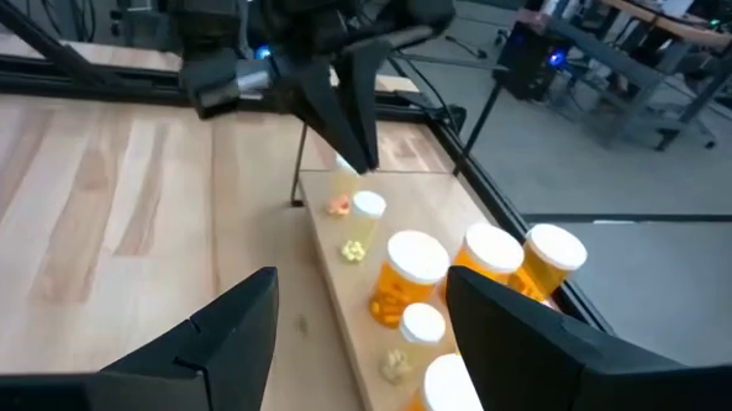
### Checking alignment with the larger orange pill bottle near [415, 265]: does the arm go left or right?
right

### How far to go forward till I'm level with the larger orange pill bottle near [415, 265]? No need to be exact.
6 in

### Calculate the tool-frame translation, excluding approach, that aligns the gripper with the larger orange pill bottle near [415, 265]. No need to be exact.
2 in to the right and 3 in down

